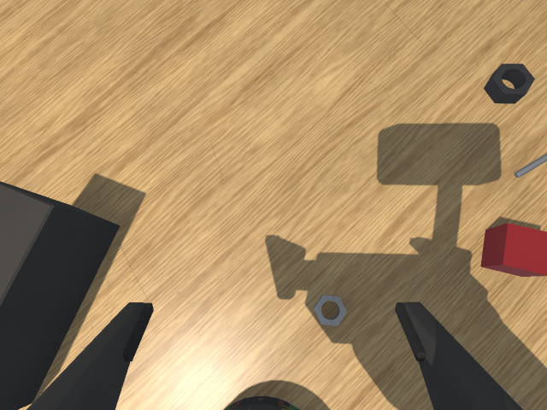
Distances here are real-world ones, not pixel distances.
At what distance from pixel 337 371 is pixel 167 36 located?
308 mm

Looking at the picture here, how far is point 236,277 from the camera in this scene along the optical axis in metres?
0.247

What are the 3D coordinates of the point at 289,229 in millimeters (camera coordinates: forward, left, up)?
(251, -12, -18)

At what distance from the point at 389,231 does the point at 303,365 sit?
4.39 inches

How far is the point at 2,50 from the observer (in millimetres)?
313

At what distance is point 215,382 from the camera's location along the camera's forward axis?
231 millimetres

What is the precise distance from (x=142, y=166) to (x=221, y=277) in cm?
11.3

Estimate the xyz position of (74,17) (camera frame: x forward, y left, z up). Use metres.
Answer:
(0.315, 0.187, 0.177)

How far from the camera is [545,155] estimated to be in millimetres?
244

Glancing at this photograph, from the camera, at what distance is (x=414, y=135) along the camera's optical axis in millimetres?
260

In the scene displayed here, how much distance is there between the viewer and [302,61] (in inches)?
11.15

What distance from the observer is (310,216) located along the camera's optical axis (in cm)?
25.2

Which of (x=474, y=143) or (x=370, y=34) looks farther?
(x=370, y=34)

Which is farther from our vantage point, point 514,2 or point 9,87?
point 9,87

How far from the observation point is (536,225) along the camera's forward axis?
9.33 inches

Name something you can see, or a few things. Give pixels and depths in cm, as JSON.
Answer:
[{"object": "nut", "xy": [338, 315], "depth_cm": 22.5}, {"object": "block", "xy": [515, 250], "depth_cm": 20.9}]

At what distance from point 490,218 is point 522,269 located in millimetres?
46

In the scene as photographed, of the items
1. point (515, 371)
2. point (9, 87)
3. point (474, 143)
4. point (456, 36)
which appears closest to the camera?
point (515, 371)
